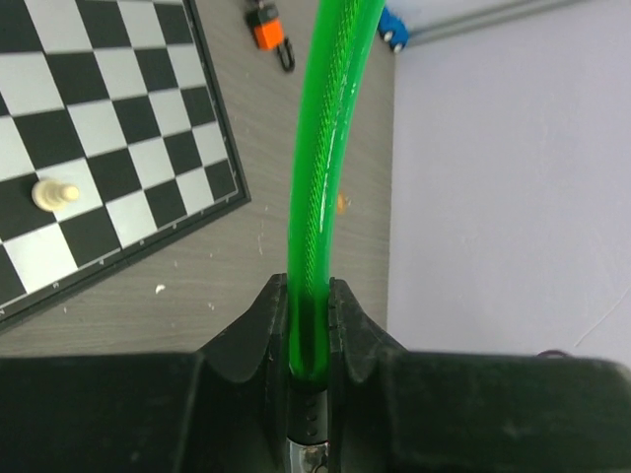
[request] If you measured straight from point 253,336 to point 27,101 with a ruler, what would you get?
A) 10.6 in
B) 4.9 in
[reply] A
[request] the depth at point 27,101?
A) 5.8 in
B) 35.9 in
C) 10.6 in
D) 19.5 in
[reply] C
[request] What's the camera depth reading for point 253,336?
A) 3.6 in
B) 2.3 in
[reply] A
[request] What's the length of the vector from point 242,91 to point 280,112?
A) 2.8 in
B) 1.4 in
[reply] A
